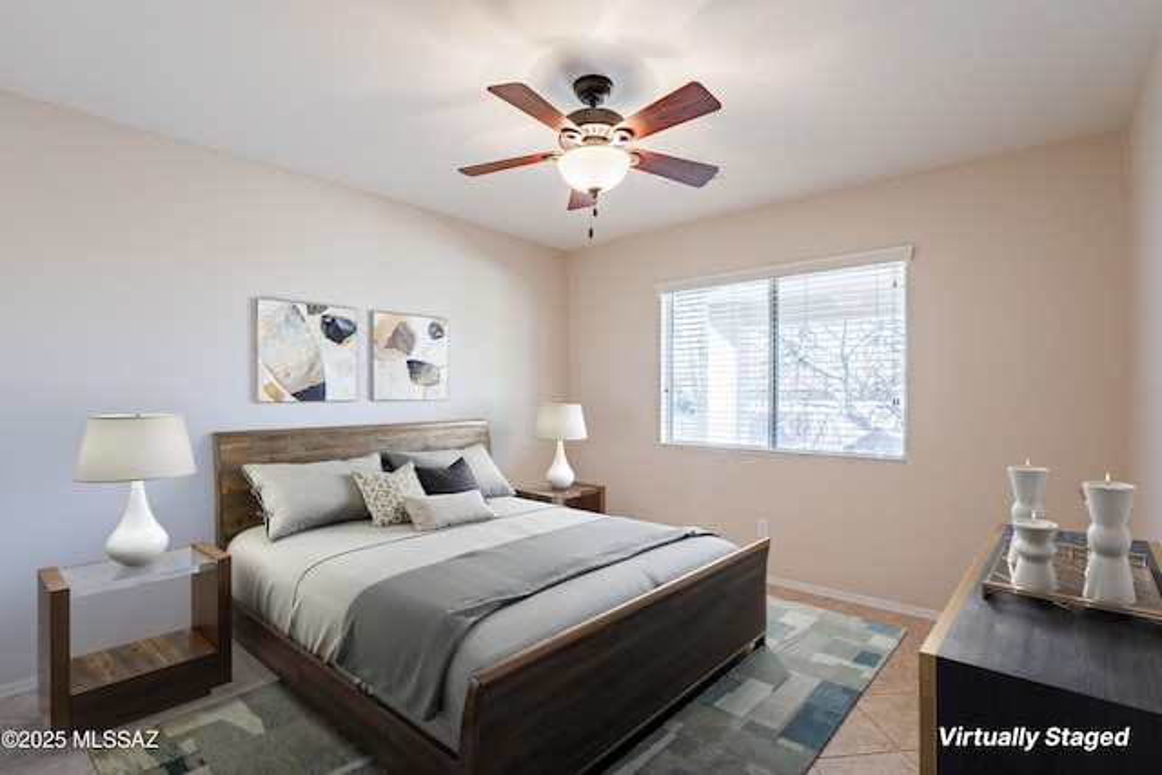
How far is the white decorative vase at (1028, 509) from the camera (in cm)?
180.8
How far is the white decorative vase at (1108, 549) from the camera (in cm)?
141.3
